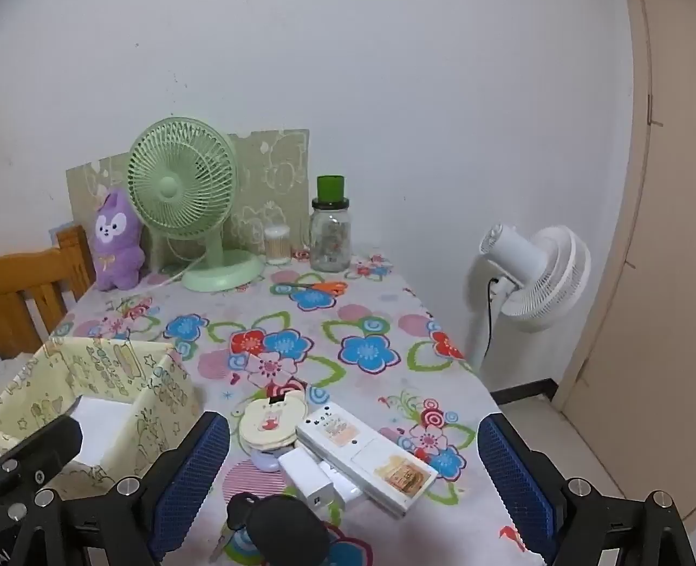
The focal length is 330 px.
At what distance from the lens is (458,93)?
0.677 meters

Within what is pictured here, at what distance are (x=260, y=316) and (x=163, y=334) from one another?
16.0 cm

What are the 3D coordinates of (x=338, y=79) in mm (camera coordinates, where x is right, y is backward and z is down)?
(-21, -626, -443)

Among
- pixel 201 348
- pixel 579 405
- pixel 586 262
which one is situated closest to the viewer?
pixel 201 348

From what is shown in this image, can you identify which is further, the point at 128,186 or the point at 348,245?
the point at 348,245

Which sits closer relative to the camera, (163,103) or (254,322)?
(254,322)

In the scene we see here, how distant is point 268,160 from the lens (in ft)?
2.230

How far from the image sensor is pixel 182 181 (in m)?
0.458

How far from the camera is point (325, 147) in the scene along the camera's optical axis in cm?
69.1

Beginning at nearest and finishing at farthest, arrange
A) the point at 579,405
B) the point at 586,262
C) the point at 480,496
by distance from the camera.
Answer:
1. the point at 480,496
2. the point at 586,262
3. the point at 579,405

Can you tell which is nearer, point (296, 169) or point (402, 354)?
point (402, 354)

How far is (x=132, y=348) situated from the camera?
0.913 ft

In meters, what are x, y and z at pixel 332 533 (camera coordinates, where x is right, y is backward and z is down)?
(-0.013, -0.211, 0.198)

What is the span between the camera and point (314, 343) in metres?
0.447

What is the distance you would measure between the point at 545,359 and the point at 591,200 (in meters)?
0.662

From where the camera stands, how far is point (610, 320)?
934 millimetres

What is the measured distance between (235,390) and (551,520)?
0.365 metres

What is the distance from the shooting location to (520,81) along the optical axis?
67.4 cm

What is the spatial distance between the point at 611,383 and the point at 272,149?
1.327 m

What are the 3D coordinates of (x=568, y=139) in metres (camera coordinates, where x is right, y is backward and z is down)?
(0.641, -0.765, -0.448)

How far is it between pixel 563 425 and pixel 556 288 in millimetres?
900

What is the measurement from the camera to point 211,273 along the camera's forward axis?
2.002 feet

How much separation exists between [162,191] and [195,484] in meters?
0.502
